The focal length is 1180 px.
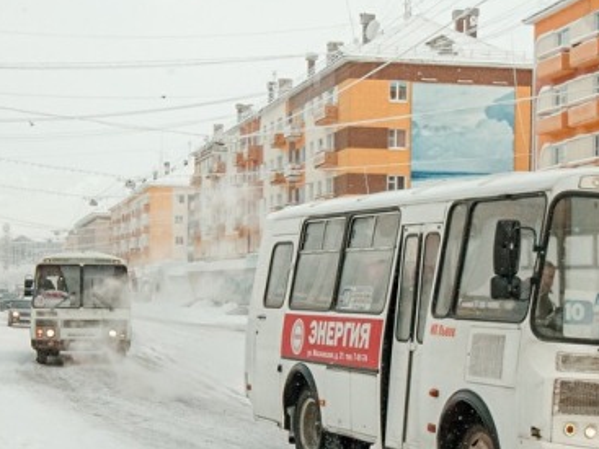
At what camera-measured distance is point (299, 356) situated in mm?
12720

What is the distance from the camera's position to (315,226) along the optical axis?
13.0 metres

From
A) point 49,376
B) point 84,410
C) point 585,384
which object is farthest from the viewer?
point 49,376

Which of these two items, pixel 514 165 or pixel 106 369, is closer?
pixel 106 369

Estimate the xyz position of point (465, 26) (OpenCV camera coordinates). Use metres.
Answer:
(10.91, -12.93, 78.12)

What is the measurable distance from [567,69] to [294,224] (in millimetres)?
38070

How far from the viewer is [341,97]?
72132 millimetres

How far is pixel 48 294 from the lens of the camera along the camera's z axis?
28.9m

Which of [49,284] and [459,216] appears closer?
[459,216]

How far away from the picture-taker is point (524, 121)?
71.4m

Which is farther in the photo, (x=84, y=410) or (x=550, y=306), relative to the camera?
(x=84, y=410)

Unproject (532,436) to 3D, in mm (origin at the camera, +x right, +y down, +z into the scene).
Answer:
(1653, 1501, 8302)

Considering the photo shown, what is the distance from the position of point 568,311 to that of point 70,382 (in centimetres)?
1686

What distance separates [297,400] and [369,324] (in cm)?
202

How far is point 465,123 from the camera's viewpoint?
70.5 m

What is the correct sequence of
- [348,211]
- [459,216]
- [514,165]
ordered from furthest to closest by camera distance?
1. [514,165]
2. [348,211]
3. [459,216]

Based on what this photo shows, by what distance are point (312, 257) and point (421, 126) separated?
58.7 meters

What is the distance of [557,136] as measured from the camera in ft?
168

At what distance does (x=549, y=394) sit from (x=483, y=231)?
1.79m

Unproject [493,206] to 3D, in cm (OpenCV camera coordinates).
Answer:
(156, -14, 950)

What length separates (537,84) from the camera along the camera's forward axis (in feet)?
174

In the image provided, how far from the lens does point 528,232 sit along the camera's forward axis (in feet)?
28.7

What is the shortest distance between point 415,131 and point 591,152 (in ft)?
77.4
